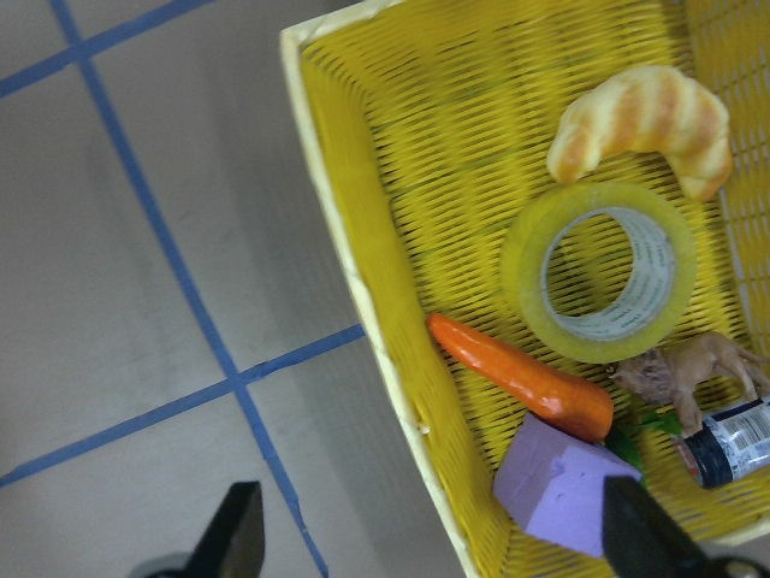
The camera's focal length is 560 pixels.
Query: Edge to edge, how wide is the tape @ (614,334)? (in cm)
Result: roughly 11.6 centimetres
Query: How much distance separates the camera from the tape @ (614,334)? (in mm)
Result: roughly 348 millimetres
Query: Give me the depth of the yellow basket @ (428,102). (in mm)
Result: roughly 360 millimetres
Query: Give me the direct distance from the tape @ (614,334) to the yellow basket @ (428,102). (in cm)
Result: roughly 18.7 centimetres
